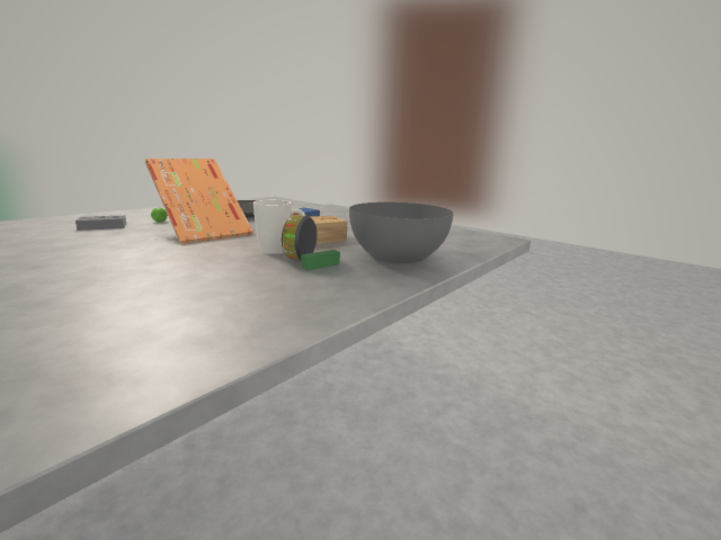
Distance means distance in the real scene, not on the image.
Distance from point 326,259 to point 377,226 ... 0.111 meters
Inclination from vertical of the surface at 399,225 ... 4 deg
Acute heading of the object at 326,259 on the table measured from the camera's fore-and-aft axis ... 51 deg
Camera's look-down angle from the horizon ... 18 deg
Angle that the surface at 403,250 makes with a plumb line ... 34 deg
